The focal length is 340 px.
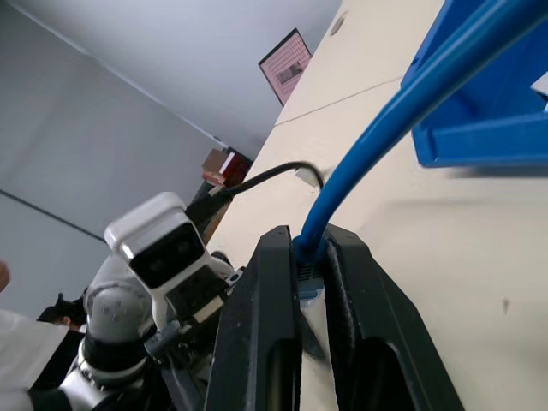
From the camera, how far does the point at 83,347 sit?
29.7cm

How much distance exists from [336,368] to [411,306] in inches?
0.76

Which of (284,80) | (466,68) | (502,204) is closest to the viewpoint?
(466,68)

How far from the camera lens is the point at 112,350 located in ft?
0.94

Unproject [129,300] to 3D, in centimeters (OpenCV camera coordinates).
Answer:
(-11.3, 7.7, 27.1)

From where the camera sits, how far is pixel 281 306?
2.45 inches

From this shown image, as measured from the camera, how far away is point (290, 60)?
1066 millimetres

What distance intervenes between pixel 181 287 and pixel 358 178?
0.17 meters

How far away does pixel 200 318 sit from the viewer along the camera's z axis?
0.20 m

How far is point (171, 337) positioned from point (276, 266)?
15.1cm

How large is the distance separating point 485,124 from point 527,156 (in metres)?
0.03

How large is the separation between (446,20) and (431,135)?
0.291 feet

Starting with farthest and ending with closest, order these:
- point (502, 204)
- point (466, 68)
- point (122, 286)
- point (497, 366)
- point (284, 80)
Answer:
point (284, 80)
point (122, 286)
point (502, 204)
point (497, 366)
point (466, 68)

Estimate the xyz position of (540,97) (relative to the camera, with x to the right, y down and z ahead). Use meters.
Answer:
(0.178, -0.071, 0.219)

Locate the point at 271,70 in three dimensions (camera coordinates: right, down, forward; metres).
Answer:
(0.005, -0.475, 1.188)

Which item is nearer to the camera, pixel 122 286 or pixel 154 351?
pixel 154 351

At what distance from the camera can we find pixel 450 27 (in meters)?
0.24

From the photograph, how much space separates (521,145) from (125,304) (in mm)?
290

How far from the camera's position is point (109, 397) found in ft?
0.95

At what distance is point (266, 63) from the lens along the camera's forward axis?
3.868ft

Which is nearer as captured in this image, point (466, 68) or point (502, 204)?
point (466, 68)

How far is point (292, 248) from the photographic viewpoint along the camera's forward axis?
0.258 ft

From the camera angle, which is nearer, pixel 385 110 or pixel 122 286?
pixel 385 110
